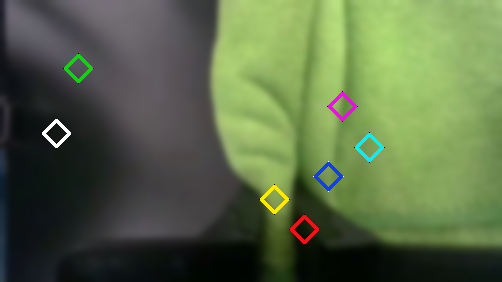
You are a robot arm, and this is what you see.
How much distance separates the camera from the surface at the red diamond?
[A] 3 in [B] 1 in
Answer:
[A] 3 in
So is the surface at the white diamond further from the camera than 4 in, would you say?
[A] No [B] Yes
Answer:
[B] Yes
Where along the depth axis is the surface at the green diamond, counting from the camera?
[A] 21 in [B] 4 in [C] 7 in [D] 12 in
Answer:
[C] 7 in
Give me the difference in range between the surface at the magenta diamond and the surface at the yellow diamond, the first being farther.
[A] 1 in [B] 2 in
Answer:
[A] 1 in
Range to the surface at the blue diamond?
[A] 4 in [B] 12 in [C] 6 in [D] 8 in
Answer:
[A] 4 in
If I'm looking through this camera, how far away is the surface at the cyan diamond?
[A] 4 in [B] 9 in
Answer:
[A] 4 in
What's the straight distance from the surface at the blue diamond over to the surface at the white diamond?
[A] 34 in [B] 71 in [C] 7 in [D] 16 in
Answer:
[C] 7 in
